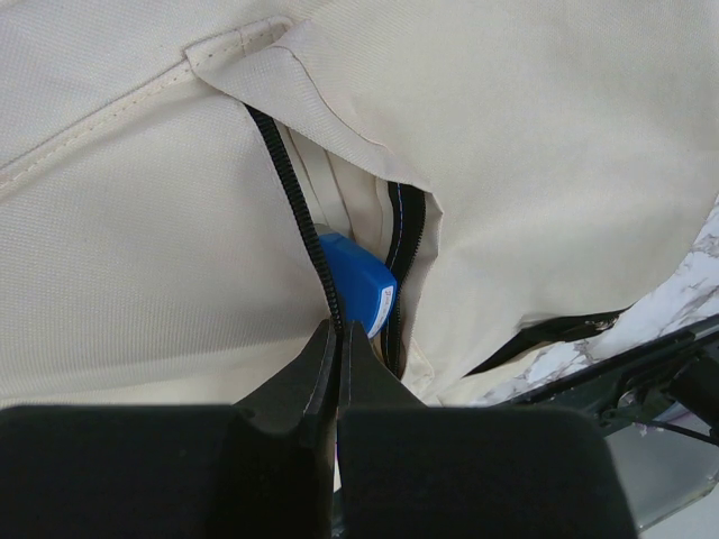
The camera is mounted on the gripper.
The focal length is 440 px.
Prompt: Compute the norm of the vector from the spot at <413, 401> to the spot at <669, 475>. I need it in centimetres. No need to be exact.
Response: 89 centimetres.

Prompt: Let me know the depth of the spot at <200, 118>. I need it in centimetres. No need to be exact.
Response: 15 centimetres.

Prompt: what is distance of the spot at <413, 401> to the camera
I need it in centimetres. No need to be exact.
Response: 8 centimetres.

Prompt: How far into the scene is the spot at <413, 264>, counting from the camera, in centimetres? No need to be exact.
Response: 21 centimetres.

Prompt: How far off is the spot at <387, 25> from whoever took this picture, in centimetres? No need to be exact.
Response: 17 centimetres.

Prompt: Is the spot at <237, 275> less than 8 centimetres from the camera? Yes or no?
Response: No.

